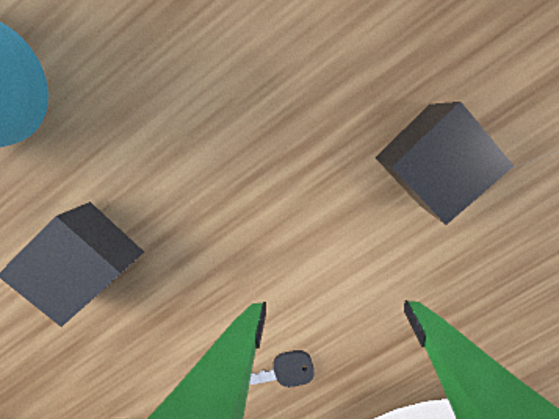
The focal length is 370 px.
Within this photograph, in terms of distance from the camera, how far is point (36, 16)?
0.561ft

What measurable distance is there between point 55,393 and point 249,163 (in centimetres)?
18.1

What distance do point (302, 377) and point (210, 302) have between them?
2.73 inches

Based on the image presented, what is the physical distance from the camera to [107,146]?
0.18 meters

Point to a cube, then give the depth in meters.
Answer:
(445, 160), 0.141 meters

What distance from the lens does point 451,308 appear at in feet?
0.63

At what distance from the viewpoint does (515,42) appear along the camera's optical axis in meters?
0.16

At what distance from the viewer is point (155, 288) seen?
0.20 m

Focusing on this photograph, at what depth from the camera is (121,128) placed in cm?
18.0

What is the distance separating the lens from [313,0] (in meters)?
0.16

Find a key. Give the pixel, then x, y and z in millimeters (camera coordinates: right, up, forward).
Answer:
[287, 369], at (5, -94, 204)

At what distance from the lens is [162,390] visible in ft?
0.71

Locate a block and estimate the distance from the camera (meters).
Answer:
(71,261), 0.168 meters

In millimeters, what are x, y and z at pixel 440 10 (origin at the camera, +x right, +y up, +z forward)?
(71, 85, 160)

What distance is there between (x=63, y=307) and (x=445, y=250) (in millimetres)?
189

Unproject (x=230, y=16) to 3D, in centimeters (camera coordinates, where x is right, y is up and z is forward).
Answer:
(-2.0, 8.2, 16.6)
